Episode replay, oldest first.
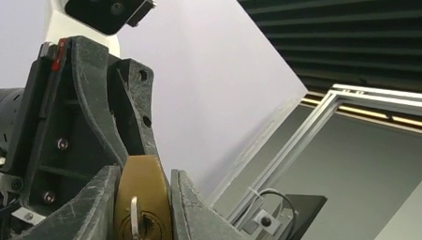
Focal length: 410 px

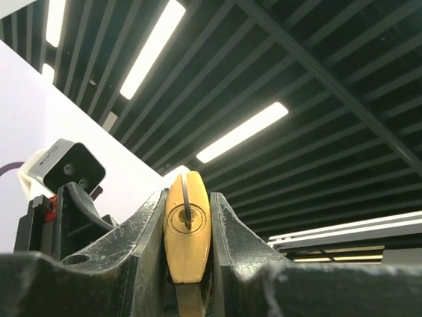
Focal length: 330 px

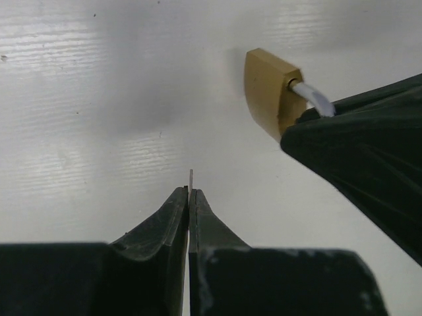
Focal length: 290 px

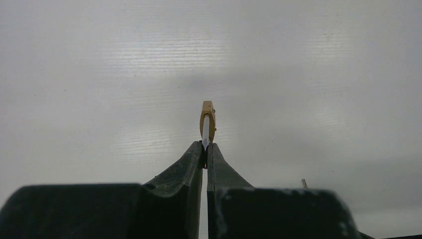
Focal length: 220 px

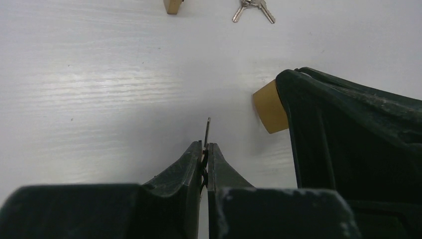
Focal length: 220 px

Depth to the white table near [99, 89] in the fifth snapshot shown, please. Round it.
15cm
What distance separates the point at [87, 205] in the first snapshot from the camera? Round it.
10cm
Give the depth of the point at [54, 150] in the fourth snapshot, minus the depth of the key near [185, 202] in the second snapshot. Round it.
20cm
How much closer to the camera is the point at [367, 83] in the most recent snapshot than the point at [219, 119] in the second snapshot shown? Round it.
250cm
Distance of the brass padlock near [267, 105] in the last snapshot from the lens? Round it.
16cm
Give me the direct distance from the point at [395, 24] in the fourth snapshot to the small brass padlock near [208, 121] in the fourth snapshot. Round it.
33cm
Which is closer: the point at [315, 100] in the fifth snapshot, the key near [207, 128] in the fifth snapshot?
the point at [315, 100] in the fifth snapshot
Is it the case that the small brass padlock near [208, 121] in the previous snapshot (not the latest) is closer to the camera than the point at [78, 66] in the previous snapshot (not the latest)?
yes
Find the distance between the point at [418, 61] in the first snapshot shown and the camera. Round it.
279cm
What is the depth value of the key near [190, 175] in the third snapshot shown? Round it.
23cm
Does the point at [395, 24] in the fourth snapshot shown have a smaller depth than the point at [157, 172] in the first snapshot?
no
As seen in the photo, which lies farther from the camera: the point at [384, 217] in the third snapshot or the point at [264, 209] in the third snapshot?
the point at [264, 209] in the third snapshot
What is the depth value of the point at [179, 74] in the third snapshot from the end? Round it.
20cm
